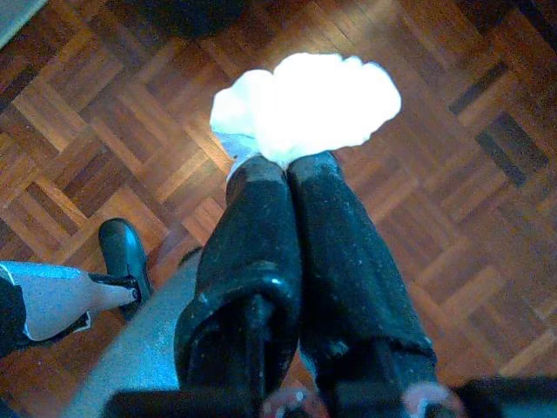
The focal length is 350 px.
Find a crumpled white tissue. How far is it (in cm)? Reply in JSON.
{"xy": [305, 106], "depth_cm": 8.1}
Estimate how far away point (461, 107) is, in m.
0.641
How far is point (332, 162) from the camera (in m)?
0.076
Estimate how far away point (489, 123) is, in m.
0.643
